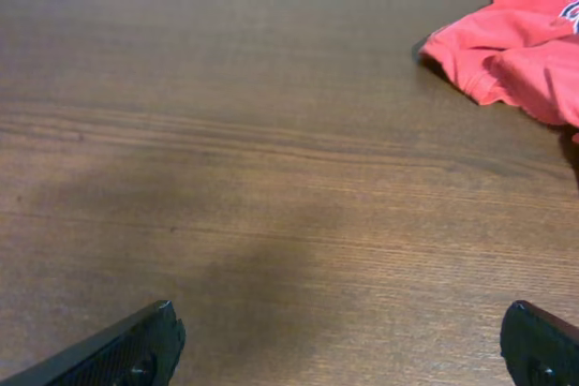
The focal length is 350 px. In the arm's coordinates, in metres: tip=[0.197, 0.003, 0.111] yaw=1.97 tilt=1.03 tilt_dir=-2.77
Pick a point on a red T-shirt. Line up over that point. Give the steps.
Red T-shirt: at (577, 59)
Where the gripper would land: (328, 375)
Offset right in the picture ≈ 0.219 m
Offset up in the picture ≈ 0.253 m
Picture right, in the arm's axes = (cos(yaw), sin(yaw)) = (cos(1.97), sin(1.97)) = (-0.389, 0.921)
Picture up, in the arm's axes = (-sin(yaw), cos(yaw)) = (-0.921, -0.389)
Move = offset right × picture right + offset up × picture up = 0.219 × (-0.389, 0.921) + 0.253 × (-0.921, -0.389) = (-0.318, 0.103) m
Target = tip + move = (0.197, 0.003) + (-0.318, 0.103) = (-0.121, 0.106) m
Distance to move = √((-0.318)² + 0.103²) = 0.334 m
Lined up before moving (within 0.02 m)? 0.334 ≥ 0.02, so no
